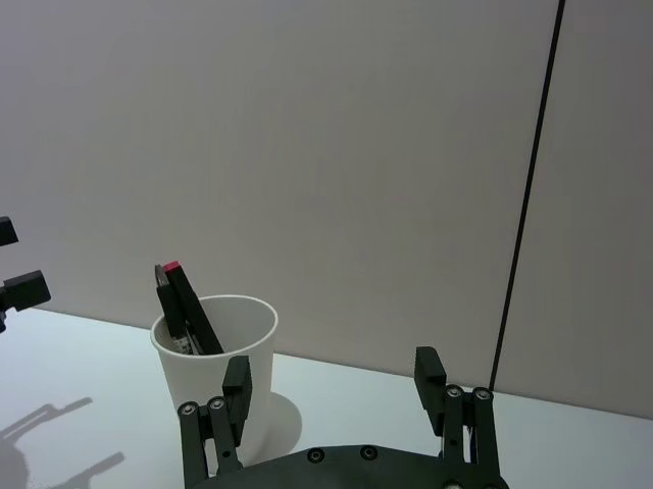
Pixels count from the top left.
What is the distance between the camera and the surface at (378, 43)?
It's about 12.4 in away.

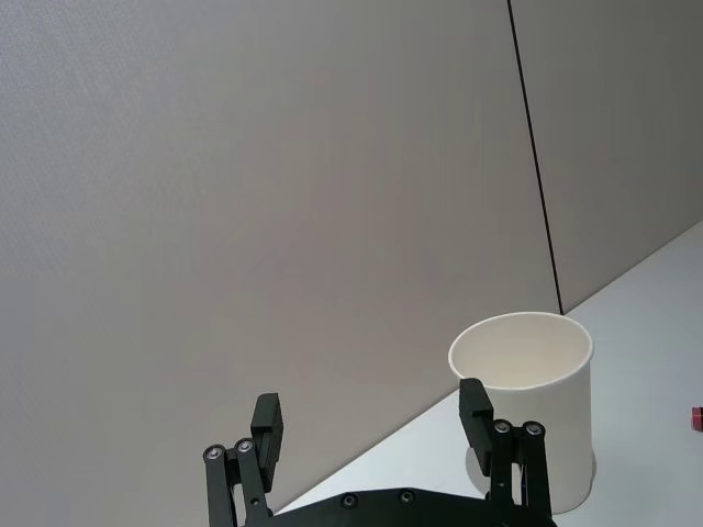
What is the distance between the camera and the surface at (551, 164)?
It's about 18.2 in away.

